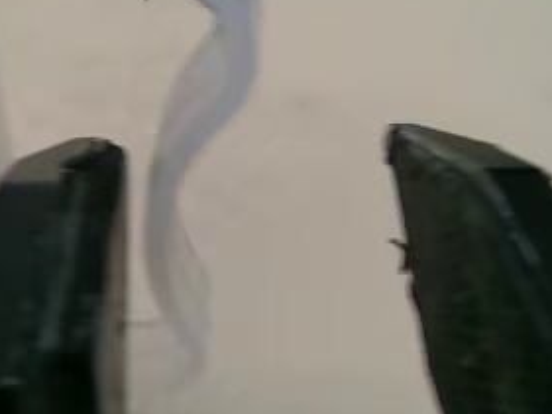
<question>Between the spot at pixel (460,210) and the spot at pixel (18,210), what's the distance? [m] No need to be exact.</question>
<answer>0.04 m</answer>
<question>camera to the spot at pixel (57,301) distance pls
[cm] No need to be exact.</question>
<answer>6 cm</answer>
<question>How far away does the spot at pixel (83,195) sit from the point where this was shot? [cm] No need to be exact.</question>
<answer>7 cm</answer>
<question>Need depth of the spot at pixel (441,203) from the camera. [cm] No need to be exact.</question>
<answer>8 cm</answer>
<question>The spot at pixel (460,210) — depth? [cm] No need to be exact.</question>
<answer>8 cm</answer>
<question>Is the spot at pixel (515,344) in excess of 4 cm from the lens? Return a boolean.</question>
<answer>True</answer>
